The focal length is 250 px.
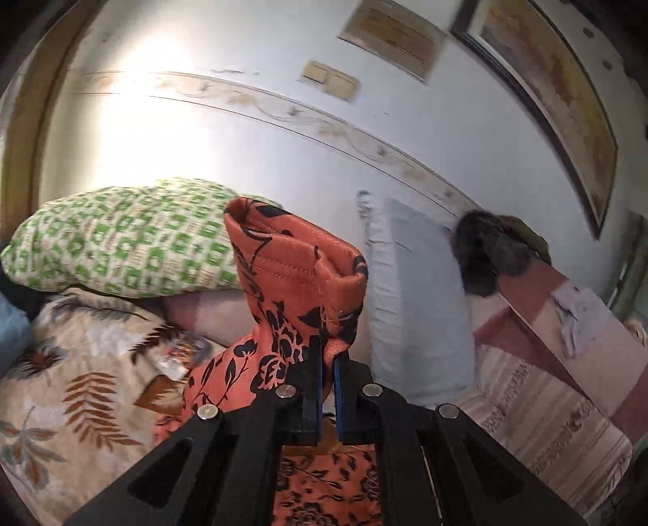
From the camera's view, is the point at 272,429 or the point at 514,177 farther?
the point at 514,177

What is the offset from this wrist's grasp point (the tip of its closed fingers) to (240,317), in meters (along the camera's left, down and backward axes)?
(0.169, 0.046, -0.356)

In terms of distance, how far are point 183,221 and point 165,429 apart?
369 millimetres

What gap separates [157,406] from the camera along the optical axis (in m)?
0.304

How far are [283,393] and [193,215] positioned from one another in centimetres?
45.5

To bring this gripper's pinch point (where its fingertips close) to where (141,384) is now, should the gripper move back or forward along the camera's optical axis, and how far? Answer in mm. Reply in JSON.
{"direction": "forward", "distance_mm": 184}

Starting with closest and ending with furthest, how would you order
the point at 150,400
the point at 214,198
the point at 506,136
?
1. the point at 150,400
2. the point at 214,198
3. the point at 506,136

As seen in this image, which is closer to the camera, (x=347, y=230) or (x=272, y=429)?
(x=272, y=429)

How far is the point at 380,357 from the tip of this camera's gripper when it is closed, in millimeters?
436

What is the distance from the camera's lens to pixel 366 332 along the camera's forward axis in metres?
0.573

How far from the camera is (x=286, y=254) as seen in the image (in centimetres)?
11.1

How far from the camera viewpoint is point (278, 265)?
0.113 m

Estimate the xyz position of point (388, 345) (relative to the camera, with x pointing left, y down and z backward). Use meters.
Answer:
(-0.141, 0.146, -0.516)

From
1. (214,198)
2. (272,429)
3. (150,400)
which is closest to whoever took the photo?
(272,429)

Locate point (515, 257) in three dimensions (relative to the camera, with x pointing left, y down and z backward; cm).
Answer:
(-65.8, -7.0, -66.3)

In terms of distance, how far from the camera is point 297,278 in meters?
0.115

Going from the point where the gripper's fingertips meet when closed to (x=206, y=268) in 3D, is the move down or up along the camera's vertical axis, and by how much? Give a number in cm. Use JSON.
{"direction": "up", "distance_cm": 5.2}

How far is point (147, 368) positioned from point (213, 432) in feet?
1.401

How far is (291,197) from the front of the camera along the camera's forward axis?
70.5cm

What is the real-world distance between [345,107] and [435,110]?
312mm

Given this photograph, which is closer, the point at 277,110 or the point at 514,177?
the point at 277,110

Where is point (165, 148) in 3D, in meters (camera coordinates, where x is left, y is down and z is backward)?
(0.479, -0.392, -0.562)

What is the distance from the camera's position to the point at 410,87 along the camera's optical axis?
0.579m

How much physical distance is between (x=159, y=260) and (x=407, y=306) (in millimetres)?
506

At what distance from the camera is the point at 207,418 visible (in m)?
0.062

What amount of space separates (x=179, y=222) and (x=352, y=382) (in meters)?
0.446

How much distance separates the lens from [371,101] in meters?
0.596
